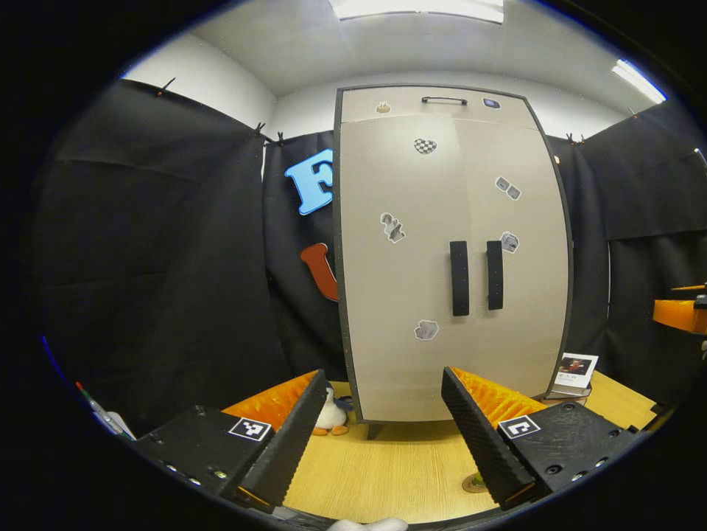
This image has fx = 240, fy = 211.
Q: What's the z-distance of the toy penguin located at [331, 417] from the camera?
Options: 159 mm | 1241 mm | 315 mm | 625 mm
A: 625 mm
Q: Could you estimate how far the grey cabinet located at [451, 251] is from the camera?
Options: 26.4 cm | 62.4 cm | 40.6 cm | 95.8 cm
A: 40.6 cm
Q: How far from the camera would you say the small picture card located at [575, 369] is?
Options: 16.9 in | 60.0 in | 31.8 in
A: 16.9 in
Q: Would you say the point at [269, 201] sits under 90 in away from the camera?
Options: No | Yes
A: Yes
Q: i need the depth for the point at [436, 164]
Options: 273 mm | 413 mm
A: 413 mm
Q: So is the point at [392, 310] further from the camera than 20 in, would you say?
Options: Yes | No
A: No
